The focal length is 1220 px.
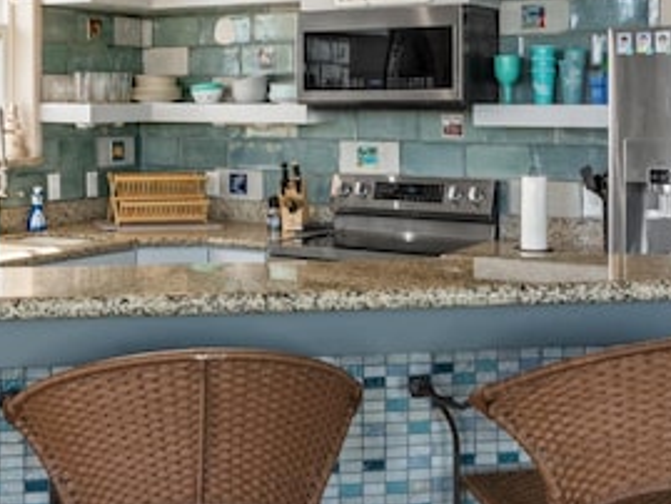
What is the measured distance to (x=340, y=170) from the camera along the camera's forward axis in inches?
206

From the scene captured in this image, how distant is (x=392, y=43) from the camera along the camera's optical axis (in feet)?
15.3

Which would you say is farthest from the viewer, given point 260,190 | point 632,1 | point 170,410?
point 260,190

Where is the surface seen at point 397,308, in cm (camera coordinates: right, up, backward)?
(11, -10, -218)

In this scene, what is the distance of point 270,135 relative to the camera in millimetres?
5356

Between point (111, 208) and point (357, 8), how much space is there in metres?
1.47

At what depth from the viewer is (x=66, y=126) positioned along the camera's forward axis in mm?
5205

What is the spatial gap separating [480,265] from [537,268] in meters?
0.12

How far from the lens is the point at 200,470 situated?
6.06 ft

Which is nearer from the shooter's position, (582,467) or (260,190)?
(582,467)

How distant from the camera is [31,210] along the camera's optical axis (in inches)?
194

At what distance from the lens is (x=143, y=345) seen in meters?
2.10

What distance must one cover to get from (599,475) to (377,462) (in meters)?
0.50

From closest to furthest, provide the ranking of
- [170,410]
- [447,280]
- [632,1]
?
[170,410], [447,280], [632,1]

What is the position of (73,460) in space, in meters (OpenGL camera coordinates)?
(-0.40, -0.32, -1.82)

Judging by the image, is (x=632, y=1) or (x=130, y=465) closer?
(x=130, y=465)

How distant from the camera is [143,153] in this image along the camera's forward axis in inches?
222

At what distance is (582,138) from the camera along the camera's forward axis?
4708mm

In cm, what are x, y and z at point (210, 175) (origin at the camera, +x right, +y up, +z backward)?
(-56, 34, -548)

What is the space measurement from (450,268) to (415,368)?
23 cm

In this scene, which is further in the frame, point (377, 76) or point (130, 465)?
point (377, 76)

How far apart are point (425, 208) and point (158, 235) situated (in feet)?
3.53

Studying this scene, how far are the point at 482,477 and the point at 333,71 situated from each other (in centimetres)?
274
